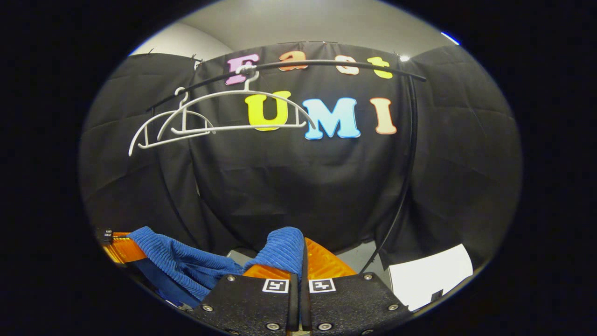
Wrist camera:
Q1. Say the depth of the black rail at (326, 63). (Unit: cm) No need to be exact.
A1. The distance from the camera to the black rail at (326, 63) is 23 cm.

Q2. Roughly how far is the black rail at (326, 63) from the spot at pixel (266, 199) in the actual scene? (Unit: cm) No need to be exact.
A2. The direct distance between the black rail at (326, 63) and the spot at pixel (266, 199) works out to 94 cm.

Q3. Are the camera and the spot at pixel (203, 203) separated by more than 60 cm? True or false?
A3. true

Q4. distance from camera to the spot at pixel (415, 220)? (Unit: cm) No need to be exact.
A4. The distance from the camera to the spot at pixel (415, 220) is 85 cm.

